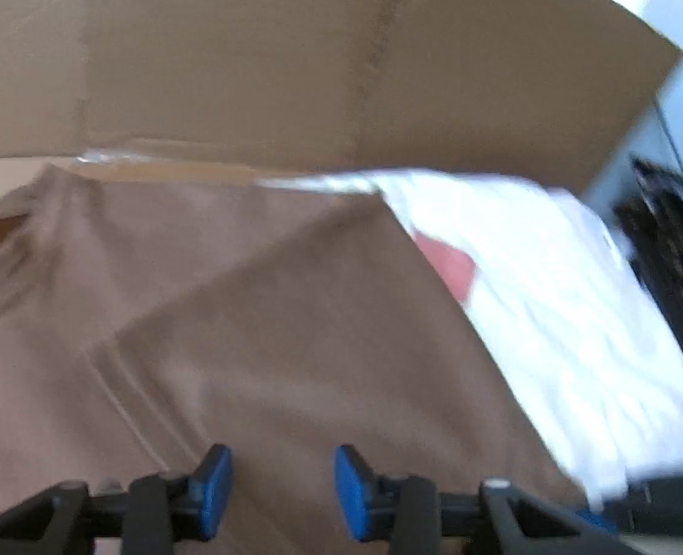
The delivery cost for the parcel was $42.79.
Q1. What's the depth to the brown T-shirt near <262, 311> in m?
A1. Around 0.202 meters.

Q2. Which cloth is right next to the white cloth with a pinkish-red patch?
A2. The brown cloth.

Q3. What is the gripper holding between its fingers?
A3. Nothing, its fingers are open.

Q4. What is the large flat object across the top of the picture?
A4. It is a piece of brown cardboard, like the side of a box.

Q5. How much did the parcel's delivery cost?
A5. The delivery cost $42.79.

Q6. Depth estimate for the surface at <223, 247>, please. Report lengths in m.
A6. About 0.225 meters.

